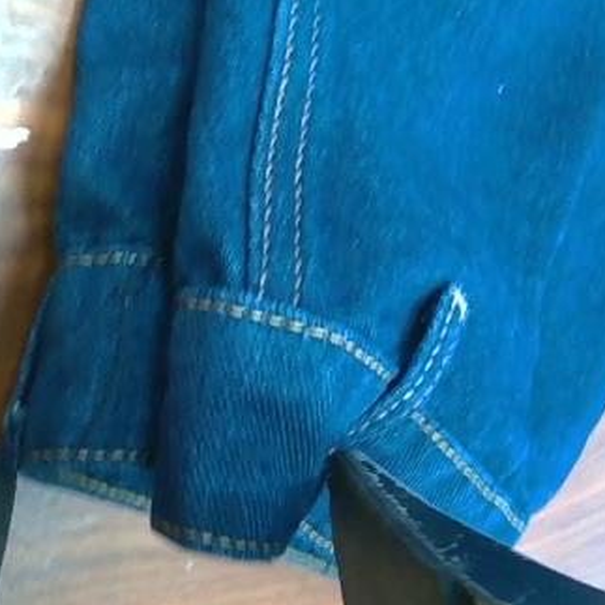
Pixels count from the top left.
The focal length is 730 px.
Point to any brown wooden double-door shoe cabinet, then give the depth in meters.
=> I don't see any brown wooden double-door shoe cabinet in this image.
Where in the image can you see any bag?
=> I can't spot any bag.
